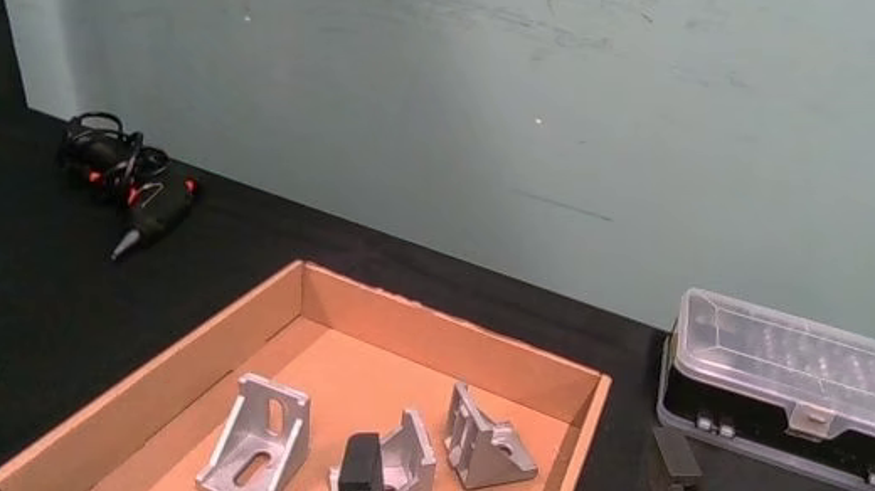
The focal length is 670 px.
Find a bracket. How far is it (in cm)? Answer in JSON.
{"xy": [261, 449], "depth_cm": 31.5}
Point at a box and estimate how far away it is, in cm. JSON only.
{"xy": [833, 406], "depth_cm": 35.7}
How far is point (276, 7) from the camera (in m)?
0.819
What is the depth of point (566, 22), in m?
0.688
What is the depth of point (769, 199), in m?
0.674
